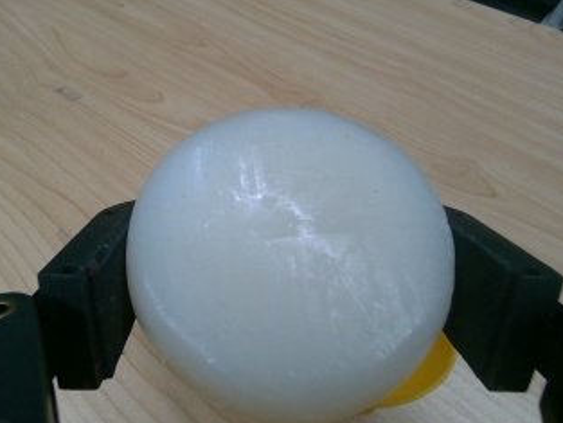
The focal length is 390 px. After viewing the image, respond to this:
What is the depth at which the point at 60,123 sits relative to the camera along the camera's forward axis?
258mm

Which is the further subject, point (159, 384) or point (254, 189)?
point (159, 384)

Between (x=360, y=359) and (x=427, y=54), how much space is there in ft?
0.954

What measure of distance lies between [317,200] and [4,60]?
0.339m

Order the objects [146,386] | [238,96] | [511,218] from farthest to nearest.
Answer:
[238,96] → [511,218] → [146,386]

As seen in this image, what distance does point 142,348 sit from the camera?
182 mm

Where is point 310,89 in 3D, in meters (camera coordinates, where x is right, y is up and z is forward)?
(0.020, 0.087, 0.280)

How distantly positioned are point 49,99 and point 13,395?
28.2 centimetres

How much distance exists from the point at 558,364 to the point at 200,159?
2.92 inches

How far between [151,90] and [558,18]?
59.12 inches

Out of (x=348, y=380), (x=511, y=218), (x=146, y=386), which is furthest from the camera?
(x=511, y=218)

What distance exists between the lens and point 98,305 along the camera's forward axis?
0.068m

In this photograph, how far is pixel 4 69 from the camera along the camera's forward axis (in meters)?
0.288

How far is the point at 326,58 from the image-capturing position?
299 millimetres

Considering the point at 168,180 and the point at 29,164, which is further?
the point at 29,164

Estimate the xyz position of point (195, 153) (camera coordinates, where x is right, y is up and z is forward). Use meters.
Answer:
(-0.018, 0.012, 0.080)

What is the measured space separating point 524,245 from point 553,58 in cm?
16.9

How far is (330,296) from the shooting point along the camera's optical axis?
70mm

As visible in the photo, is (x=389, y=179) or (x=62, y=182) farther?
(x=62, y=182)

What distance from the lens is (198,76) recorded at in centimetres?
28.5

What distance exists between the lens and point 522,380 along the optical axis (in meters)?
0.077

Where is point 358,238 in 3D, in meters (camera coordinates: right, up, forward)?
(0.014, -0.005, 0.074)

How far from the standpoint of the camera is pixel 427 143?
0.256 metres
